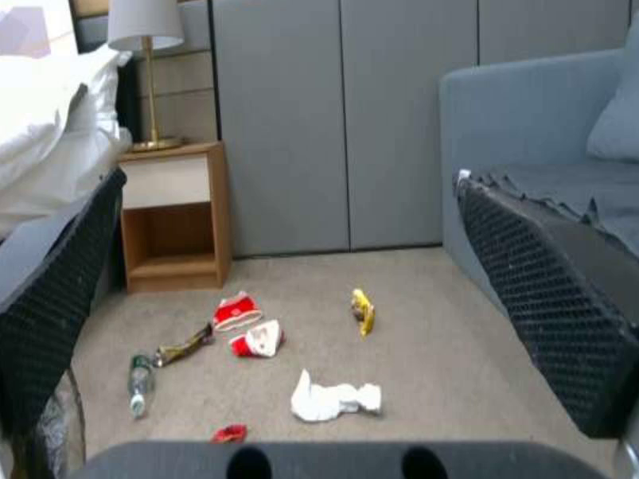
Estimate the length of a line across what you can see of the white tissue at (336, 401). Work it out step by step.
Physical span ≈ 18.1 cm
Edges: (294, 392), (378, 411)
Apparent span = √((378 - 294)² + (411 - 392)²) = 86 px
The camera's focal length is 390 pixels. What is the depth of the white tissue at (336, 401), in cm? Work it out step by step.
Depth = focal length · physical span / apparent span = 390 · 18.1 / 86 = 82.1 cm
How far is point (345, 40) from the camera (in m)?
1.646
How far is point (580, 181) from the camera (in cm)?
93.5
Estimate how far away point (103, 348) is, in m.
1.206
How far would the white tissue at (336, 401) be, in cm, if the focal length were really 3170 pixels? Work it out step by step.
Depth = focal length · physical span / apparent span = 3170 · 18.1 / 86 = 667.2 cm
